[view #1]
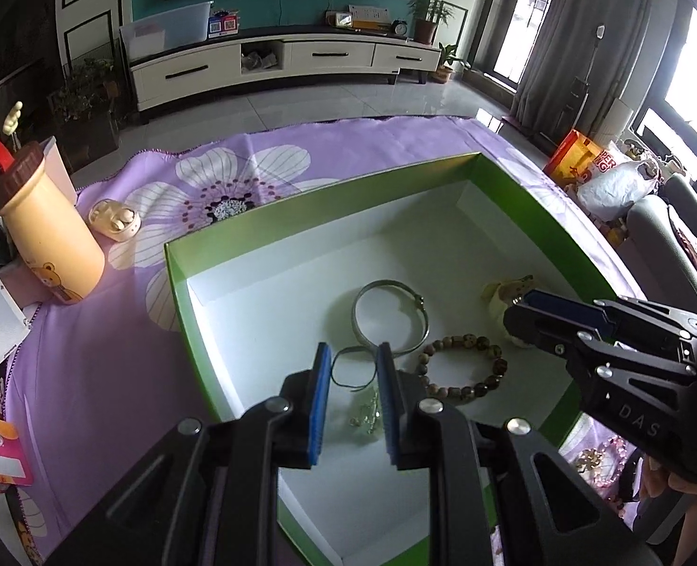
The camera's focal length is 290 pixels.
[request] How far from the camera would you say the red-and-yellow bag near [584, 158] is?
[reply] 94.6 centimeters
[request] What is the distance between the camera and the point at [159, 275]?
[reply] 20.6 centimeters
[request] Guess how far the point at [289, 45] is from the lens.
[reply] 118.3 centimeters
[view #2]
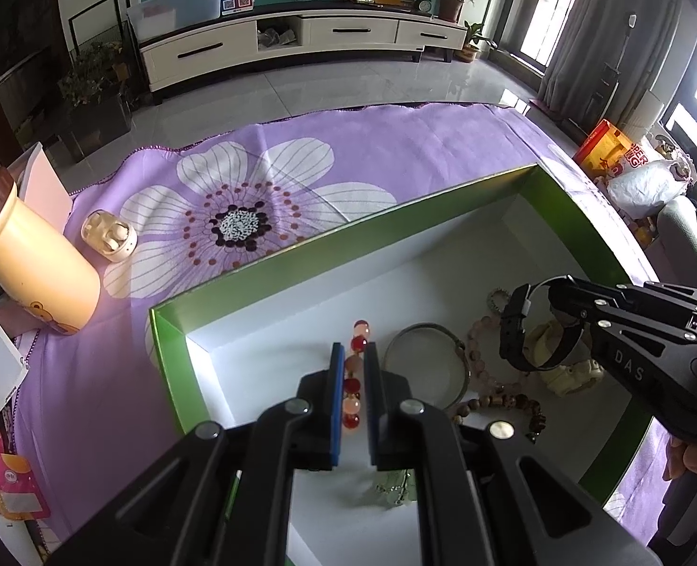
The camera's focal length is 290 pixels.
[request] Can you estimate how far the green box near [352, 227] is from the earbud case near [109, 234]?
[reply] 21.7 centimeters
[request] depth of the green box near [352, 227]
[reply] 13.5 centimeters
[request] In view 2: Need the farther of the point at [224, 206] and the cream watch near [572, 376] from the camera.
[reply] the point at [224, 206]
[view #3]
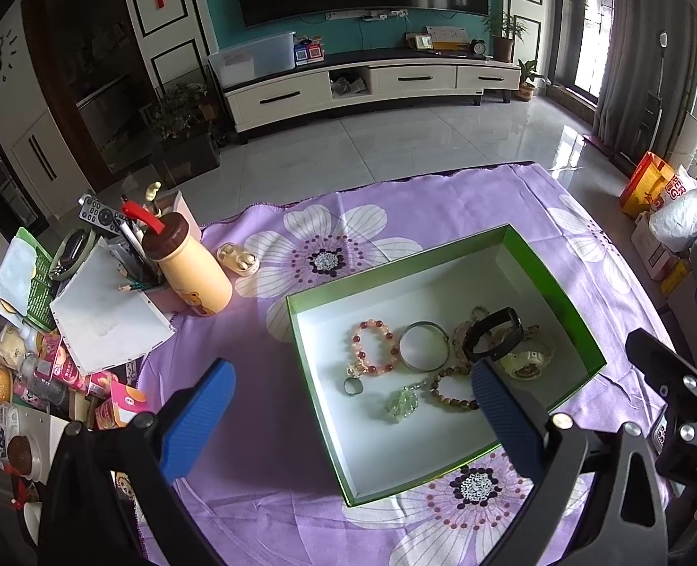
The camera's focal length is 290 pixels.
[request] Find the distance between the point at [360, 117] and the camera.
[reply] 159.9 centimeters
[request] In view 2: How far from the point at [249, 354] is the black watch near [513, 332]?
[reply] 15.8 centimeters
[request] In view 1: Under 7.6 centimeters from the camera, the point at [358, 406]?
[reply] no
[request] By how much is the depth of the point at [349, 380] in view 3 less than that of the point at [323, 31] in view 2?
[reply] 83.5 centimeters
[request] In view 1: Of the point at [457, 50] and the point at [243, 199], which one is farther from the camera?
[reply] the point at [457, 50]
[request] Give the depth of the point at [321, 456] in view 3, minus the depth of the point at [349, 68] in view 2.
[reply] -108.0 centimeters
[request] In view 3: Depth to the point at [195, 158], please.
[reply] 136.9 centimeters
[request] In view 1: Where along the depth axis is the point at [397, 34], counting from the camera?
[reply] 142.7 centimeters
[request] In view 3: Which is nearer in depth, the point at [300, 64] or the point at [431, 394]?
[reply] the point at [431, 394]
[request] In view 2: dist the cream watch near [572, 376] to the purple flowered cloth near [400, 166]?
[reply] 24.0 centimeters
